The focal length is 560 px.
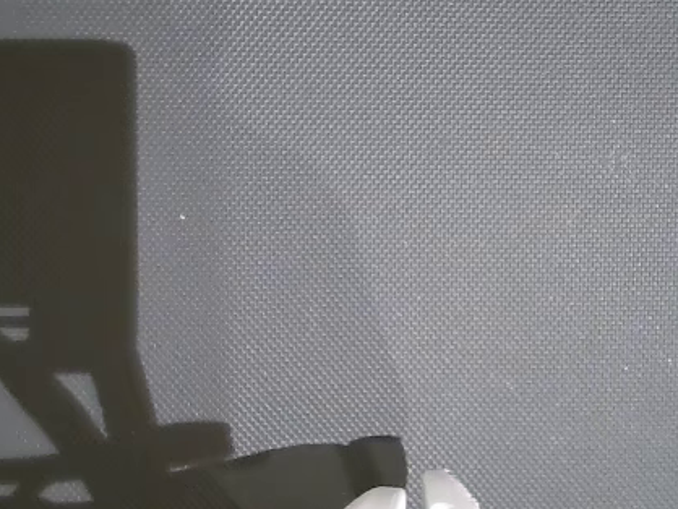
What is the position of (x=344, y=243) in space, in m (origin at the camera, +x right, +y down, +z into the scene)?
(0.001, -0.002, 0.115)

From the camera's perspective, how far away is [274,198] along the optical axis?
0.373 feet

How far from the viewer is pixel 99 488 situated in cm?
10.8

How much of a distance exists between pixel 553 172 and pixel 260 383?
0.074 meters

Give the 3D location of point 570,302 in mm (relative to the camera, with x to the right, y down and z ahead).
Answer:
(48, 10, 117)

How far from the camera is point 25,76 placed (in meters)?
0.111

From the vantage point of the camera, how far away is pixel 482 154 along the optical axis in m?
0.118

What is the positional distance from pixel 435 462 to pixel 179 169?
79mm

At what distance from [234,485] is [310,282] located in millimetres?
44

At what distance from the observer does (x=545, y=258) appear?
118mm

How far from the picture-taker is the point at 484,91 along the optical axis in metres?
0.118

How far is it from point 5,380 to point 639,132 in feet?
0.449

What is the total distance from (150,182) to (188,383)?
41 mm

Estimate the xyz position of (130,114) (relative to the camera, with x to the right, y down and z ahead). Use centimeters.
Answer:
(-4.1, -2.7, 11.2)

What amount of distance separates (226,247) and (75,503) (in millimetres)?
59

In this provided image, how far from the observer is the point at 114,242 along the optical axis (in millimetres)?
110

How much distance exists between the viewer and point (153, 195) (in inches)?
4.40

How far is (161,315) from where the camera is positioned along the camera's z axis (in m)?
0.111
